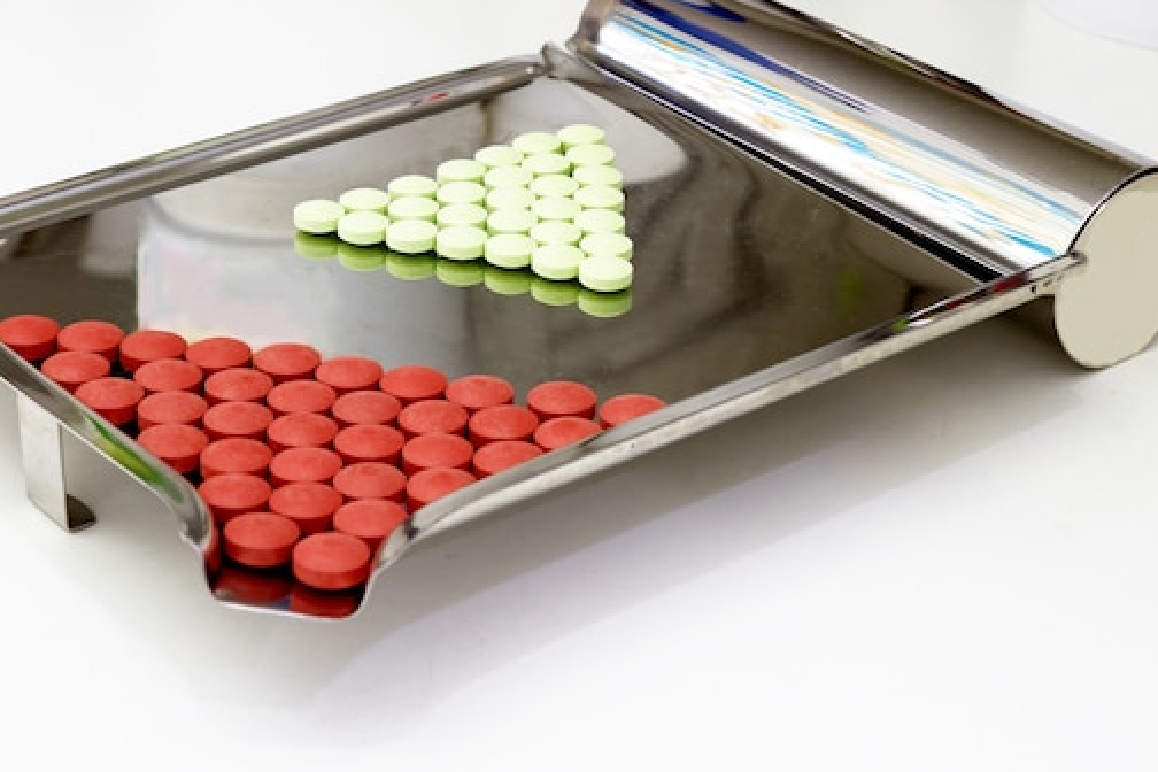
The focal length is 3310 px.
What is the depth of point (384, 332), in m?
0.536
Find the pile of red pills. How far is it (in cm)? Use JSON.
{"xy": [306, 437], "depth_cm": 50.1}
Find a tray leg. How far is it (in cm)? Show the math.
Position in the image: (49, 467)
Endpoints: (21, 394), (72, 531)
Span in the image = sqrt((72 - 21)**2 + (531 - 394)**2) = 146 px
Actual span ~ 2.3 cm
Distance = focal length * actual span / span in the image = 3310 * 2.3 / 146 = 52.1 cm
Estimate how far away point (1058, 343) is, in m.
0.567
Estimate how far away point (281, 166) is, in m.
0.586
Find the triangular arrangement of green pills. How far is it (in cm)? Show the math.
Position in the image: (499, 210)
Endpoints: (295, 212), (621, 207)
Span in the image = sqrt((621 - 295)**2 + (212 - 207)**2) = 326 px
Actual span ~ 5.6 cm
Distance = focal length * actual span / span in the image = 3310 * 5.6 / 326 = 56.9 cm
